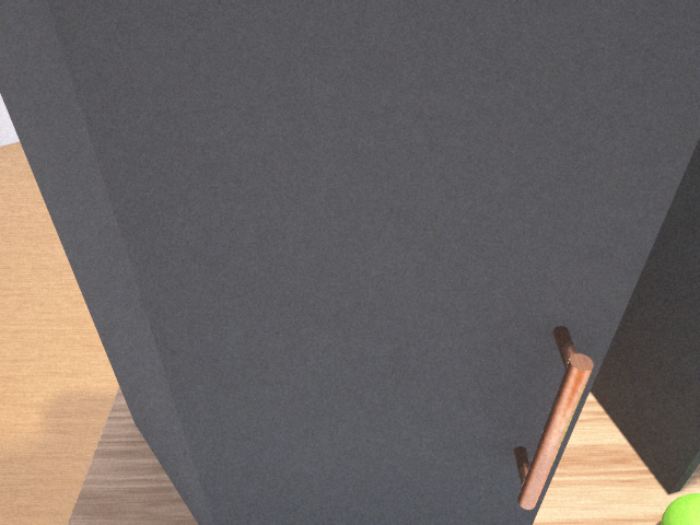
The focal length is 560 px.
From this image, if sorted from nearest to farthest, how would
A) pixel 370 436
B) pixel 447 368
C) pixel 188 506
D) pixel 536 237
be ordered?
pixel 536 237 < pixel 447 368 < pixel 370 436 < pixel 188 506

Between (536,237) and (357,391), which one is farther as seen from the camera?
(357,391)

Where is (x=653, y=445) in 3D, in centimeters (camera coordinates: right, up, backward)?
(33.3, -20.1, -61.5)

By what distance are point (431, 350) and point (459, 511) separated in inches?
7.16

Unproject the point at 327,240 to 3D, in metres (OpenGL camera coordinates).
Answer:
(-0.011, 0.011, -0.265)

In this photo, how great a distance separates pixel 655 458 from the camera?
61.6cm

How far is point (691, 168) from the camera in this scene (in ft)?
1.653

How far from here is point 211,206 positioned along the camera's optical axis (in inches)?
10.02

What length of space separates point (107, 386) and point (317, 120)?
6.033ft

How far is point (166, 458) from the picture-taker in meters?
0.559

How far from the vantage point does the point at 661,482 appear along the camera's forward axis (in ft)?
2.013

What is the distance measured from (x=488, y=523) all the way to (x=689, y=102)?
0.341 metres

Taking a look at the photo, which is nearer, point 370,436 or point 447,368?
point 447,368

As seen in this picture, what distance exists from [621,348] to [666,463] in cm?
12.7

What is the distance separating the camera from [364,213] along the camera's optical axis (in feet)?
0.835

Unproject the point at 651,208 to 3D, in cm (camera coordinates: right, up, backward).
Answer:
(13.3, 2.4, -24.8)

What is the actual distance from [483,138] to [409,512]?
31.1 centimetres

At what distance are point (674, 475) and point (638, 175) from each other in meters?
0.492

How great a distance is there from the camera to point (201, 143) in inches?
9.24

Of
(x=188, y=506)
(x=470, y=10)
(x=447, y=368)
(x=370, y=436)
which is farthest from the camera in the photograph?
(x=188, y=506)

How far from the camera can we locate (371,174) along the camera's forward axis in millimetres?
242

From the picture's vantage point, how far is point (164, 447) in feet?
1.751
